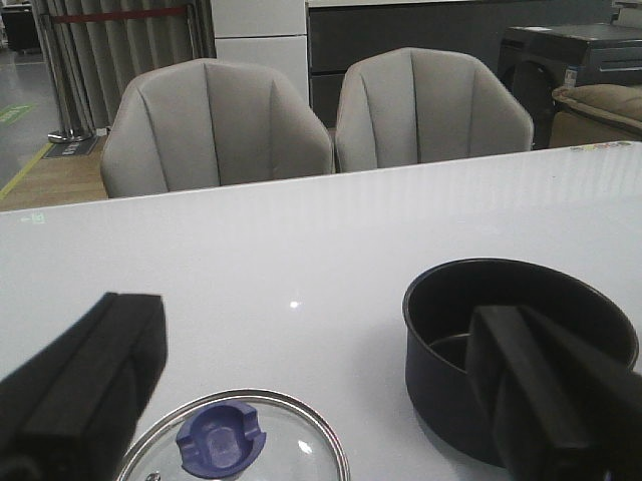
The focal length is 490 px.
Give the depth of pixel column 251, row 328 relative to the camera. Pixel column 251, row 328 is at a depth of 527 millimetres.
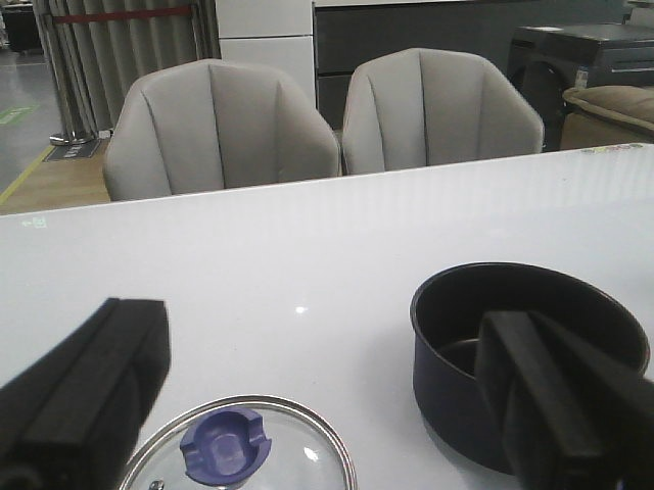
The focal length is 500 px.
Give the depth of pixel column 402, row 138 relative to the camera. Pixel column 402, row 138 is at a depth of 1208 millimetres.
